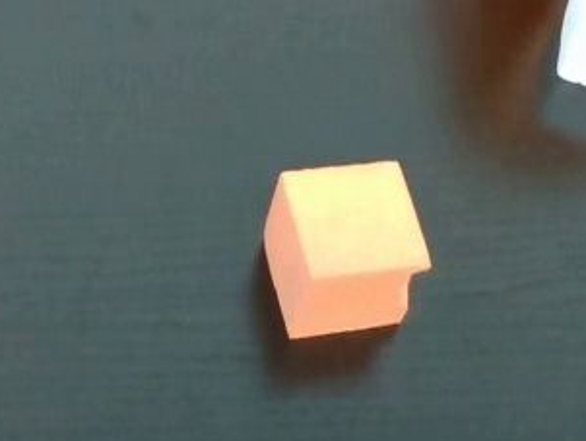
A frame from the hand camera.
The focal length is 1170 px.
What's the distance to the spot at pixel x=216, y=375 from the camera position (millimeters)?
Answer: 338 millimeters.
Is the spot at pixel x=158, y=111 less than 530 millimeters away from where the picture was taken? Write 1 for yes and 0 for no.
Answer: 1
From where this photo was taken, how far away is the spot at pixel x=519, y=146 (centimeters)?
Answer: 40.8 centimeters.
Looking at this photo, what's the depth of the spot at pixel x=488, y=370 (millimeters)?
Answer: 354 millimeters.
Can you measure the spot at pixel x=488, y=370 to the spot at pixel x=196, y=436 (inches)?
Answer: 3.6 inches.
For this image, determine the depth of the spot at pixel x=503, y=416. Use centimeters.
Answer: 34.6 centimeters.
